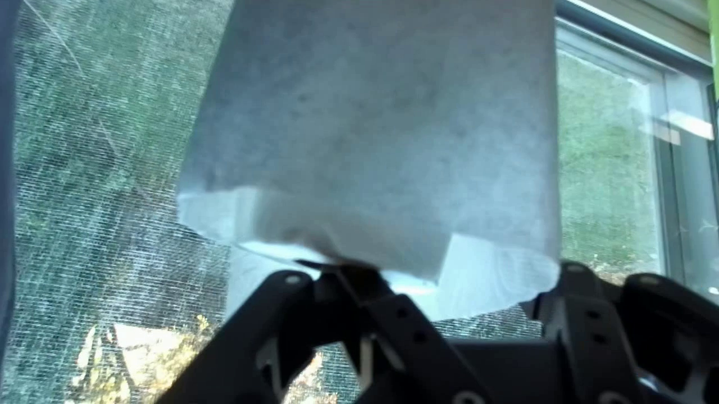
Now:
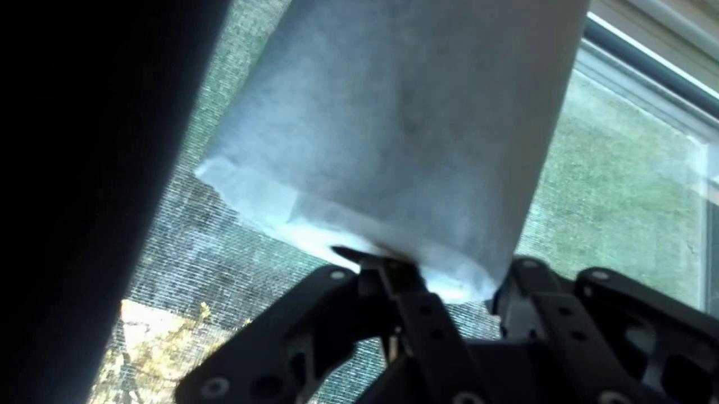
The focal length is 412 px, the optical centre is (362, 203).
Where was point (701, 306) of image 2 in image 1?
[659, 245]
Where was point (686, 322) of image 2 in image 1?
on the gripper
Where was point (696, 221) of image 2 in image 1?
[646, 162]
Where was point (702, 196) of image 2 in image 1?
[649, 135]
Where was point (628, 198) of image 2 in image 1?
[577, 149]
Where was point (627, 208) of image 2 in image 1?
[578, 159]
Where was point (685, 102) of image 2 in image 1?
[620, 47]
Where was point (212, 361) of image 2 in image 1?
on the gripper
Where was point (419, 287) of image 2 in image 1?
on the gripper
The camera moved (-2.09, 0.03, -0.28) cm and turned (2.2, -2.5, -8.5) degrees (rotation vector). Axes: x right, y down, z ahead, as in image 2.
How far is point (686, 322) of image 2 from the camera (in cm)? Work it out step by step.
Same point in image 1: it moves with the camera, so can't triangulate
Estimated depth ≈ 9.9 cm
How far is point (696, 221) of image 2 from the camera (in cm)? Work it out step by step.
Same point in image 1: (646, 162)
Lens distortion: small
With the camera's turn undone = (646, 162) rotated by (-2.2, 2.5, 8.5) degrees = (675, 222)
Disparity in x = 675 - 696 = -21 px
Pixels from centre = 675 - 362 = 313 px
Depth = (focal length × move right - pixels from centre × move ahead) / disparity = (412 × (-2.09) - 313 × (-0.28)) / (-21) = (-861.08 - (-87.64)) / (-21) = -773.44 / (-21) = 36.8 cm
